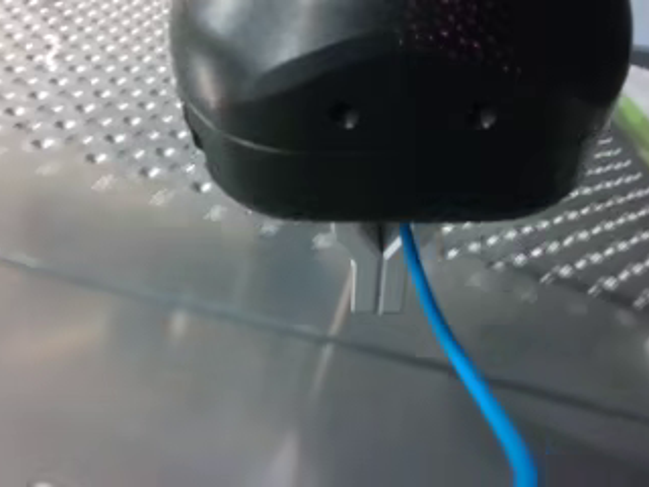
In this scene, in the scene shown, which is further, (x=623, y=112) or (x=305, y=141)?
(x=623, y=112)

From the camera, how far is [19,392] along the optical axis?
13.8cm

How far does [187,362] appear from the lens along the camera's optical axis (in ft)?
0.522

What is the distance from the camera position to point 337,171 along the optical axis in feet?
0.306

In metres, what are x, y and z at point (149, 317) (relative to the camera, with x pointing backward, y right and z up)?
(-0.170, -0.048, -0.020)

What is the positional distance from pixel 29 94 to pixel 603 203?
28.8cm

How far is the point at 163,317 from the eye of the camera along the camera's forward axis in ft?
0.561

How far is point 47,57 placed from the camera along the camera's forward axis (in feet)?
1.004

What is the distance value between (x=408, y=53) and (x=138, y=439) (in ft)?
0.333

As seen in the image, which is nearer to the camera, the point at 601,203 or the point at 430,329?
the point at 430,329

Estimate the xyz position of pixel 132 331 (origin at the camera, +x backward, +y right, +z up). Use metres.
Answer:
(-0.163, -0.051, -0.023)

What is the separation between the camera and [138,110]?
28.2 centimetres

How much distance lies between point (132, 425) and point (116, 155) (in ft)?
0.436

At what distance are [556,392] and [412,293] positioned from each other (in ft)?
0.183

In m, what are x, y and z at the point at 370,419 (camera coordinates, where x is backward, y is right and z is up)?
(-0.158, 0.012, -0.045)

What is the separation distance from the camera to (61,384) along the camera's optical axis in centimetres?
14.3

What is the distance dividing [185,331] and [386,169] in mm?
96

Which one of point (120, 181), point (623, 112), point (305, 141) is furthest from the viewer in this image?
point (623, 112)

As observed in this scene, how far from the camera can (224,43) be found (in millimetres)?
86

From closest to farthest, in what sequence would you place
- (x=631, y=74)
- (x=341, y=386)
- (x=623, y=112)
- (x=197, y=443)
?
1. (x=197, y=443)
2. (x=341, y=386)
3. (x=623, y=112)
4. (x=631, y=74)

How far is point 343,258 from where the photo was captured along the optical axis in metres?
0.221

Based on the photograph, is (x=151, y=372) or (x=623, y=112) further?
(x=623, y=112)

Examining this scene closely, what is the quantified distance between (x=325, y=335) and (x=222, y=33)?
0.112 metres
